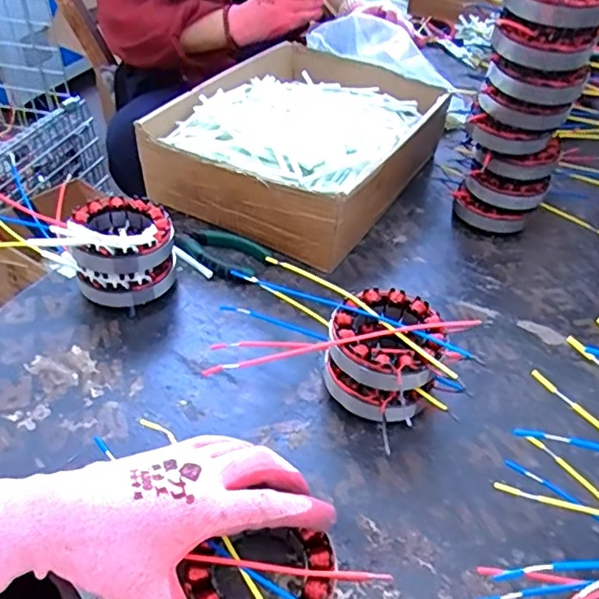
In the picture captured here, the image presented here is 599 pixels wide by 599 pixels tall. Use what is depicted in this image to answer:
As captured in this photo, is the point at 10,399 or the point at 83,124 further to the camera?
the point at 83,124

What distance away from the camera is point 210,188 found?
1.867 ft

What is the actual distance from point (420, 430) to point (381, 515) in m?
0.078

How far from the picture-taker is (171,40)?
2.935 ft

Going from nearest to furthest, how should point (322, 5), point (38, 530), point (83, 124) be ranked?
point (38, 530) < point (322, 5) < point (83, 124)

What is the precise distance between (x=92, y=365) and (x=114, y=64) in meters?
0.840

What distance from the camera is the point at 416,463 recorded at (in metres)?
0.415

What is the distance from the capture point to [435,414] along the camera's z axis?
446mm

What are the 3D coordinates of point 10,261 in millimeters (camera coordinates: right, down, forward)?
(-513, -68, 1022)

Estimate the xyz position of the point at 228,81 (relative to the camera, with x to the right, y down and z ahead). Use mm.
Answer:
(-82, -250, 660)

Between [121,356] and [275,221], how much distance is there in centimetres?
19.1

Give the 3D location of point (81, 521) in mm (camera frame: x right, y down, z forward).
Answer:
(-106, 108, 279)

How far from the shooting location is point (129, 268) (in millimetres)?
478

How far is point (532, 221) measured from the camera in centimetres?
66.2

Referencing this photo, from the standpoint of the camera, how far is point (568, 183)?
71.6cm

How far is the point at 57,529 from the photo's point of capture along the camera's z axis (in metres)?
0.274

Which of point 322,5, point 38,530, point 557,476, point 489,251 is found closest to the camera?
point 38,530

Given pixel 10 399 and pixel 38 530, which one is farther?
pixel 10 399

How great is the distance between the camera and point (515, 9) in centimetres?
49.8

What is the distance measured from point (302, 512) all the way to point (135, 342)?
9.22 inches

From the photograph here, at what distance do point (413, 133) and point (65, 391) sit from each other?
424mm

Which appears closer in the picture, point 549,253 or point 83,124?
point 549,253

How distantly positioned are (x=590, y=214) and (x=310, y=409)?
0.454m
